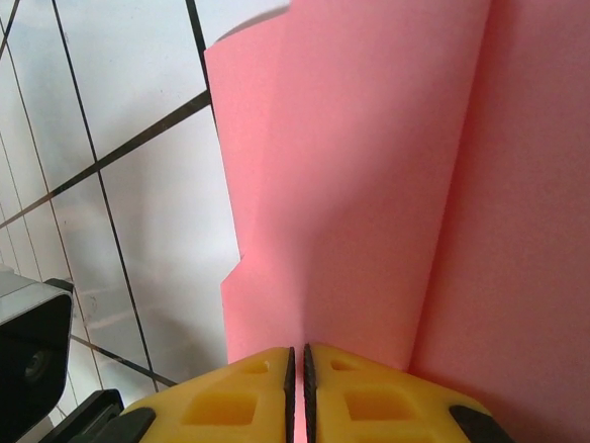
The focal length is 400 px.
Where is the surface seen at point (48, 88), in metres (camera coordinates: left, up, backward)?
(0.127, 0.069, -0.203)

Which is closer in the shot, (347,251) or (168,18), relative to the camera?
(347,251)

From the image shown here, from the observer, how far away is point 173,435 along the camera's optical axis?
0.058m

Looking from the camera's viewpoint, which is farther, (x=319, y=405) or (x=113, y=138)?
(x=113, y=138)

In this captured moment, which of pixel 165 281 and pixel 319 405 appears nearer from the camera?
pixel 319 405

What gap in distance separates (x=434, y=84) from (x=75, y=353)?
329 millimetres

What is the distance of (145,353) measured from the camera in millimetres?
187

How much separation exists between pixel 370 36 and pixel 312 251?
4.4 cm

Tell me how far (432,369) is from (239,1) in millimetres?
88

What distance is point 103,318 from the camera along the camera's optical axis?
22.5 cm

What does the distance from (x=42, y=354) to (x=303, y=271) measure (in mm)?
85

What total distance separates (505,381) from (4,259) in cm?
54.9

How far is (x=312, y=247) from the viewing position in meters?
0.087

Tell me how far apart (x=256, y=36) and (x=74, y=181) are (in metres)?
0.162

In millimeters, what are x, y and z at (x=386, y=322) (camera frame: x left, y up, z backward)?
(-18, -20, -78)

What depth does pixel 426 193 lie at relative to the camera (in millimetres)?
67

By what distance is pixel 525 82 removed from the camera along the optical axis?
0.054 metres

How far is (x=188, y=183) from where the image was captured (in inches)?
4.90

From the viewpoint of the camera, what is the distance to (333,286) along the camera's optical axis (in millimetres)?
85

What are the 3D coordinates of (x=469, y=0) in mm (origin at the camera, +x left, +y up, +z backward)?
(-25, 31, -56)

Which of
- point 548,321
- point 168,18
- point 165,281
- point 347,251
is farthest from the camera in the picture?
point 165,281

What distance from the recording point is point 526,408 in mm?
65

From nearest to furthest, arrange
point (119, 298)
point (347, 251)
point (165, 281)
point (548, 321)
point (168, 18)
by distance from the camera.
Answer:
point (548, 321)
point (347, 251)
point (168, 18)
point (165, 281)
point (119, 298)
